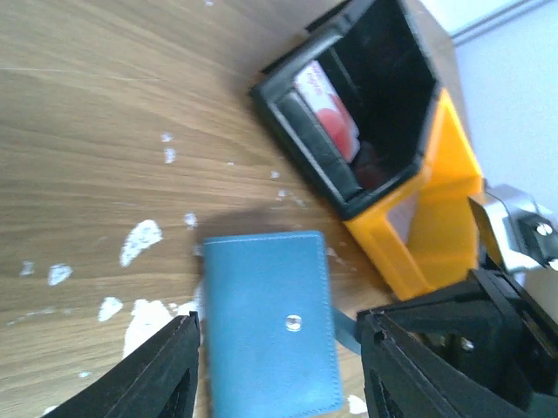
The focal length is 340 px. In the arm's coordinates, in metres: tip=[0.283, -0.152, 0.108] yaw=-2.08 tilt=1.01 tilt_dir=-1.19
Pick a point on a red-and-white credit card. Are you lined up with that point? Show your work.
Red-and-white credit card: at (312, 84)
Going straight down, the gripper lands at: (132, 325)
Error right in the picture ≈ 0.119 m
Error up in the picture ≈ 0.185 m
Picture right, in the arm's axes = (cos(yaw), sin(yaw)) = (cos(-2.08), sin(-2.08)) = (-0.487, -0.873)
Picture up, in the arm's axes = (-sin(yaw), cos(yaw)) = (0.873, -0.487)
Move = error right * picture right + error up * picture up = 0.119 * (-0.487, -0.873) + 0.185 * (0.873, -0.487) = (0.104, -0.194) m
Target = tip + move = (0.283, -0.152) + (0.104, -0.194) = (0.387, -0.346) m
Distance to move = sqrt(0.104^2 + (-0.194)^2) = 0.220 m
Lined up (within 0.02 m)? 0.220 >= 0.02, so no
